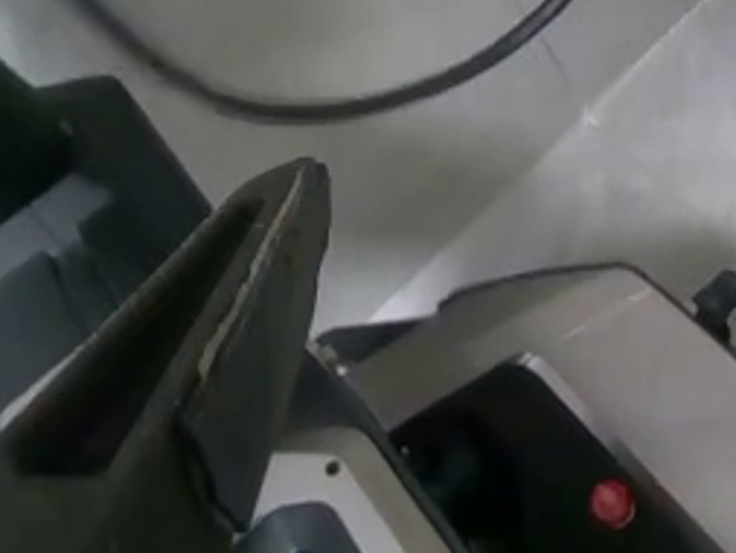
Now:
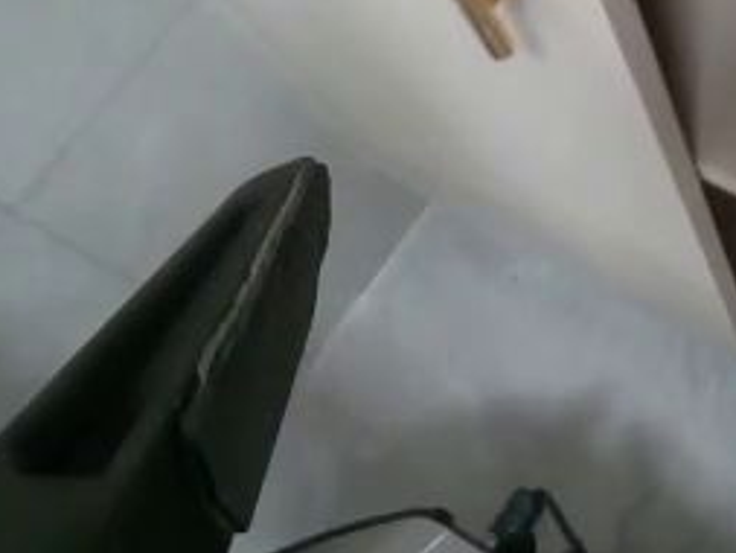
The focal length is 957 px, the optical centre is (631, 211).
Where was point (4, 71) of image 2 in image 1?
out of view
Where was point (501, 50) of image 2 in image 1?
out of view
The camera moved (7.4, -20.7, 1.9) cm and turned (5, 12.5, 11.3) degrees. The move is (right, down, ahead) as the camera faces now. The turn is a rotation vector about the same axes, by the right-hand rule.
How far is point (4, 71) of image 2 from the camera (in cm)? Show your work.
Same point in image 1: out of view, so can't triangulate
Depth by eye ≈ 60.7 cm
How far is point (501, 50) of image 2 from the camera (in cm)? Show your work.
Same point in image 1: out of view, so can't triangulate
Depth by eye ≈ 38.0 cm
